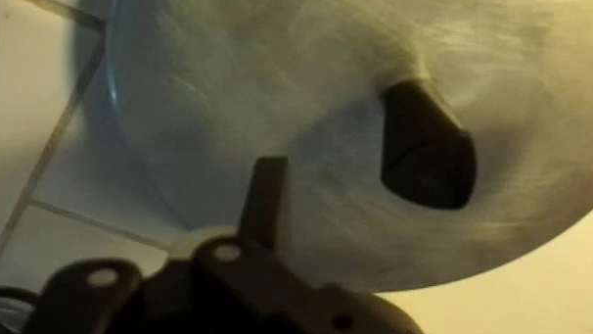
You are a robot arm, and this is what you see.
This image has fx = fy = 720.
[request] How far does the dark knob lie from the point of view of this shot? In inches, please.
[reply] 6.2 inches
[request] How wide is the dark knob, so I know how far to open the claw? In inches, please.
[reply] 0.8 inches
